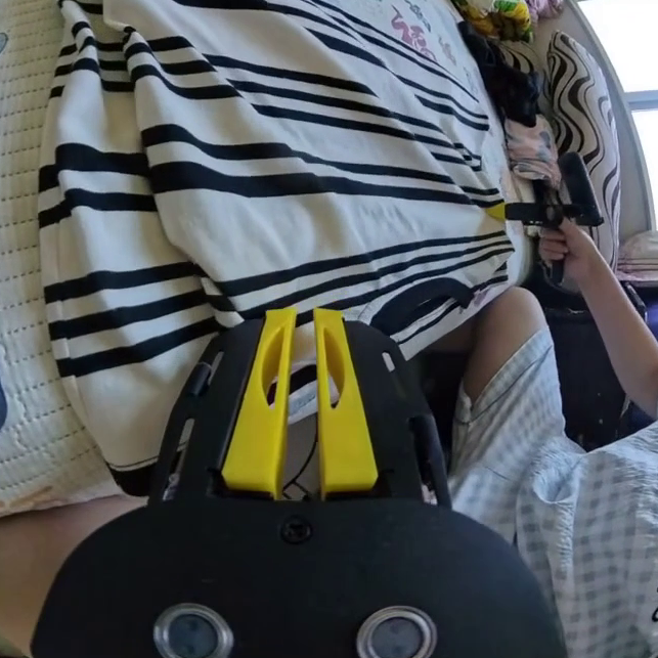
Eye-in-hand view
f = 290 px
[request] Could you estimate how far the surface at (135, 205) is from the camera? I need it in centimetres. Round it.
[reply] 12 cm.
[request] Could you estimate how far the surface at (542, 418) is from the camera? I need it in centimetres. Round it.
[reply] 40 cm.
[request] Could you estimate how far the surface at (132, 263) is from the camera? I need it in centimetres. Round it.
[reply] 12 cm.
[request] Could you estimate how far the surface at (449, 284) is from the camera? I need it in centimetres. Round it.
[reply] 35 cm.
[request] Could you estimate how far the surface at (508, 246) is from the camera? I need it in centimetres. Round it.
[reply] 44 cm.
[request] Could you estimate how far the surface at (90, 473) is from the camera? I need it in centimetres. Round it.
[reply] 11 cm.
